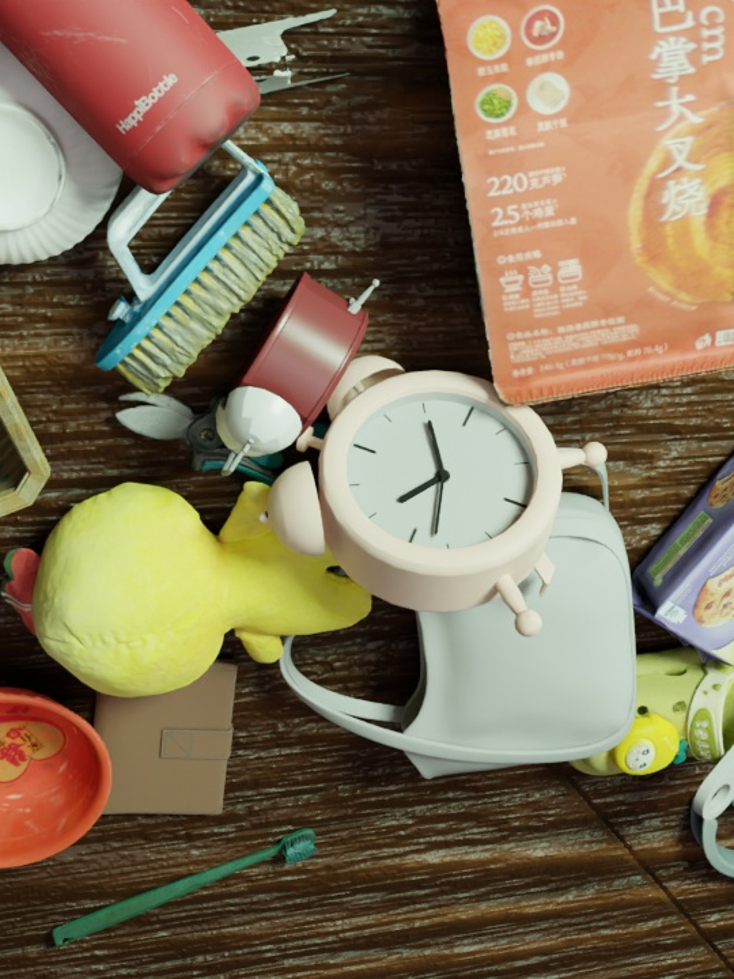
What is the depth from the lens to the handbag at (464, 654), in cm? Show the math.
Opposite edges: (283, 643), (635, 643)
Physical size across the line of sight ≈ 22.3 cm
Size in the image = 635 − 283 = 352 px
Focal length ≈ 1250 px
Distance = focal length × physical size ÷ size in the image = 1250 × 22.3 ÷ 352 = 79.2 cm
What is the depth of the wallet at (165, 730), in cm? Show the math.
Opposite edges: (217, 662), (217, 814)
Physical size across the line of sight ≈ 9.8 cm
Size in the image = 814 − 662 = 152 px
Distance = focal length × physical size ÷ size in the image = 1250 × 9.8 ÷ 152 = 80.6 cm
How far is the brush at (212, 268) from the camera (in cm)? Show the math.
Opposite edges: (267, 170), (95, 363)
Physical size across the line of sight ≈ 13.4 cm
Size in the image = √((267 − 95)² + (363 − 170)²) = 259 px
Distance = focal length × physical size ÷ size in the image = 1250 × 13.4 ÷ 259 = 64.7 cm
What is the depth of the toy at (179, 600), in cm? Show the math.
Opposite edges: (36, 637), (328, 555)
Physical size across the line of sight ≈ 17.4 cm
Size in the image = √((328 − 36)² + (637 − 555)²) = 303 px
Distance = focal length × physical size ÷ size in the image = 1250 × 17.4 ÷ 303 = 71.8 cm
